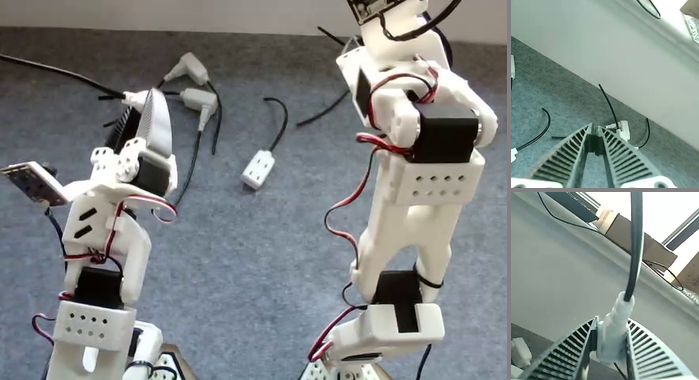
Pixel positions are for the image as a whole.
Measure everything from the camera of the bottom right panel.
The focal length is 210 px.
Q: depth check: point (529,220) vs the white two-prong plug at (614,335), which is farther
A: point (529,220)
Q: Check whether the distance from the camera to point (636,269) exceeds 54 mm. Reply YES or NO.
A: YES
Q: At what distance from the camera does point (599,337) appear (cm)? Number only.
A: 11.9
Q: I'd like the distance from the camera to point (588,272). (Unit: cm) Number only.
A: 43.7
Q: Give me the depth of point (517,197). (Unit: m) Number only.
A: 0.353
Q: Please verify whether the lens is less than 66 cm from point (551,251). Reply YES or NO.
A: YES
